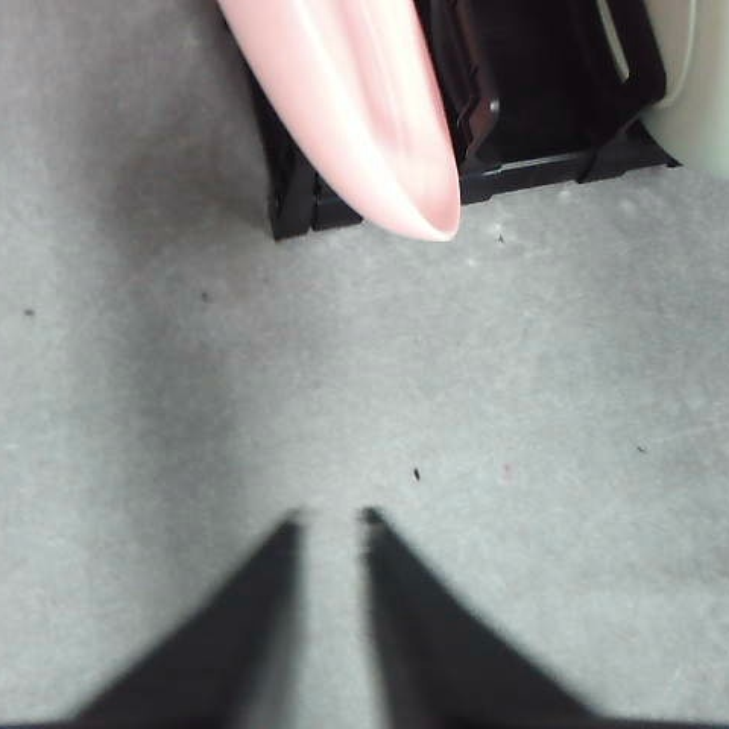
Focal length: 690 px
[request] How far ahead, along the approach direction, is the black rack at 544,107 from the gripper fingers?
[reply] ~26.2 cm
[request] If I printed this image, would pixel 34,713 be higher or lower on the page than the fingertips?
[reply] lower
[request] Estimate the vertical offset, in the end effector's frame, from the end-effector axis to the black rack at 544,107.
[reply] up 7.1 cm
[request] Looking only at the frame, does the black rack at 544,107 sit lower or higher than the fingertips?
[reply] higher
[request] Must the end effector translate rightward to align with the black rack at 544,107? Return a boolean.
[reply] true
